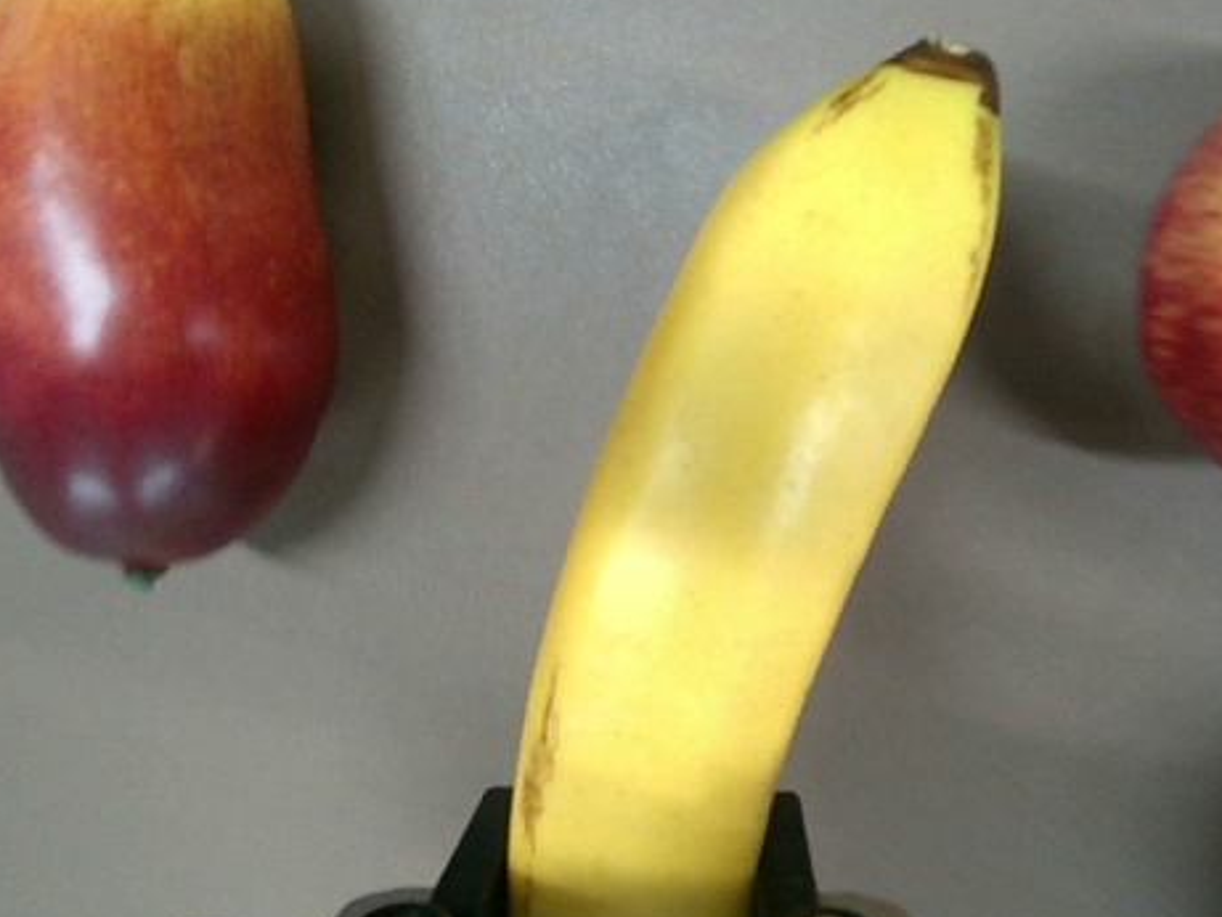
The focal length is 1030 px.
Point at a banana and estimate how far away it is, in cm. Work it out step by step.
Position in the image: (804, 345)
Endpoints: (577, 529), (839, 612)
Size in the image = sqrt((839 - 577)^2 + (612 - 529)^2) = 275 px
Physical size: about 3.4 cm
Distance from the camera = focal length * physical size / size in the image = 1030 * 3.4 / 275 = 12.7 cm
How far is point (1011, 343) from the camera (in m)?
0.198
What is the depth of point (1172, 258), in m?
0.156
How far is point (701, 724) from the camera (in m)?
0.125
